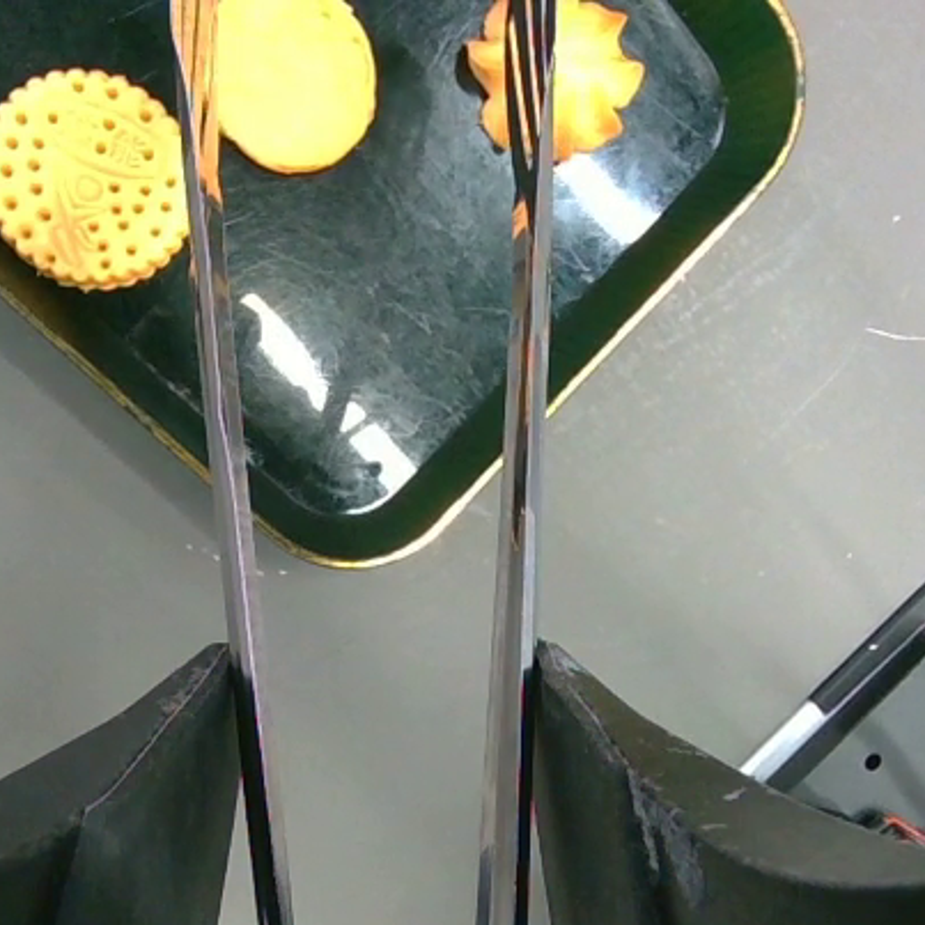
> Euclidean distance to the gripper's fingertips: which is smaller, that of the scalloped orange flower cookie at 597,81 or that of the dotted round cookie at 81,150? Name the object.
dotted round cookie
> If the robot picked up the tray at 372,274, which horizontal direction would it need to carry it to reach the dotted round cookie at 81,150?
left
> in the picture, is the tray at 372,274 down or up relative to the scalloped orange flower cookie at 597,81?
down
